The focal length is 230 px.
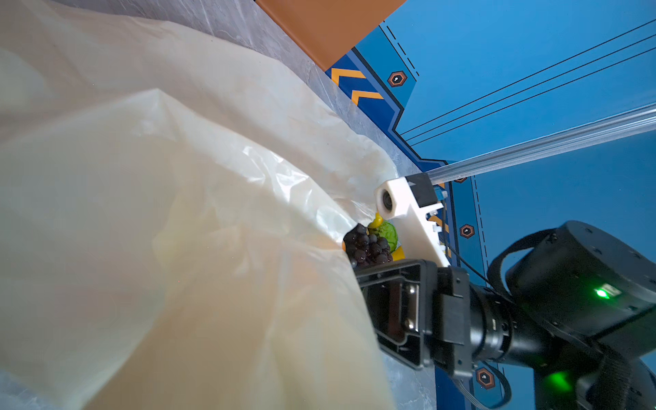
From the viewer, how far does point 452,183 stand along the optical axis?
874mm

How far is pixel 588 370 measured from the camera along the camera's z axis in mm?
164

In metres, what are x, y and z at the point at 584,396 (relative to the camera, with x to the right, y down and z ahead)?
(0.186, 0.128, 0.161)

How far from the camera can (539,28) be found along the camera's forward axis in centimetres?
44.7

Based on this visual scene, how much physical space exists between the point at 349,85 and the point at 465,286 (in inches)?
22.50

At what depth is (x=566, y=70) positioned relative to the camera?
0.507m

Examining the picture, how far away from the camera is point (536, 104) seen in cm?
58.9

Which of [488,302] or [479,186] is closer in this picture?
[488,302]

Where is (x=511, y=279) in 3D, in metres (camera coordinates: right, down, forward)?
(0.157, 0.060, 0.187)

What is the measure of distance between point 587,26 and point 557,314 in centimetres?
58.1

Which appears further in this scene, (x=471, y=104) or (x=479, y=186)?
(x=479, y=186)

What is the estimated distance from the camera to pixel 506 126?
667mm

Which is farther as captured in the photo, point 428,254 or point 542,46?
point 542,46

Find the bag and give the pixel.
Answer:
[177,231]

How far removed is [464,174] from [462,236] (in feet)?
0.704

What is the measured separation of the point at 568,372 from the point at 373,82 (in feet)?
1.939

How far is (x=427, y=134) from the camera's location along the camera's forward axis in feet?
2.424

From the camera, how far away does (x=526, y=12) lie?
0.428 metres
